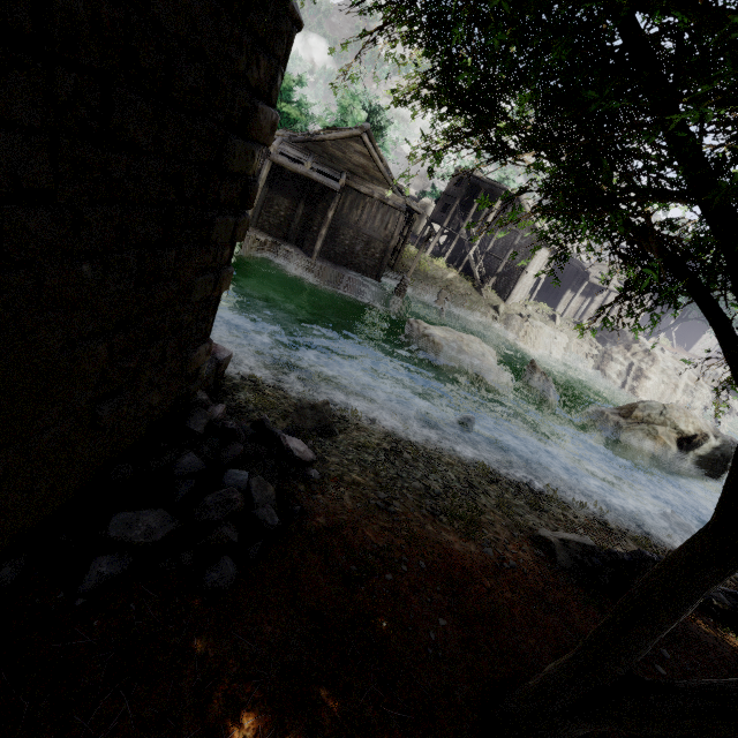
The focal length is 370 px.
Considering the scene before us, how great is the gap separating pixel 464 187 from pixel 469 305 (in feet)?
43.8

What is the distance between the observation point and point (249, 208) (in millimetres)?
4996

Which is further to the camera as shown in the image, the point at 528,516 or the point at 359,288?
the point at 359,288

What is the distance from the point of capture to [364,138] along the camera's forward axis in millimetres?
23719

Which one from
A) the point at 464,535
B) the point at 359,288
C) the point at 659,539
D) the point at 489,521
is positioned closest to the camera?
the point at 464,535

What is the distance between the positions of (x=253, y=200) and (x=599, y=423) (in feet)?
70.4

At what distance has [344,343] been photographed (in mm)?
18109

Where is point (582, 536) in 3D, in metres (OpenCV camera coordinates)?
(4.80, 3.76, 8.27)

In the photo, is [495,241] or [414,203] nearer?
[414,203]

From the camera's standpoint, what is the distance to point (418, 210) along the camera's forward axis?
102ft

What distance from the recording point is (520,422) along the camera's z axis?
18328mm

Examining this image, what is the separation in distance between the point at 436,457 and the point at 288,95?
4532 centimetres

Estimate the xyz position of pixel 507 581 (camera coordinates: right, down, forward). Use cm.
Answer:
(235, 359, 623)

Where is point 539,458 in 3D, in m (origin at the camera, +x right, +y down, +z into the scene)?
(6.74, 3.54, 14.62)

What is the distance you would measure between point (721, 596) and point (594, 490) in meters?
5.46

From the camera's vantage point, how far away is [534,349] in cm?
3136

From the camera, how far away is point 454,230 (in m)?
40.7

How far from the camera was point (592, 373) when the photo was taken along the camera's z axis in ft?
105

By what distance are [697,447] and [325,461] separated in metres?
21.3

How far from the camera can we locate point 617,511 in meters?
12.6

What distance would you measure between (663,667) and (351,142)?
89.4ft

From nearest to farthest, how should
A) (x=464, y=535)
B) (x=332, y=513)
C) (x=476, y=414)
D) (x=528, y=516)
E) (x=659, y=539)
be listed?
1. (x=332, y=513)
2. (x=464, y=535)
3. (x=528, y=516)
4. (x=659, y=539)
5. (x=476, y=414)

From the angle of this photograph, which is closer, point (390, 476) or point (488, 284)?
point (390, 476)
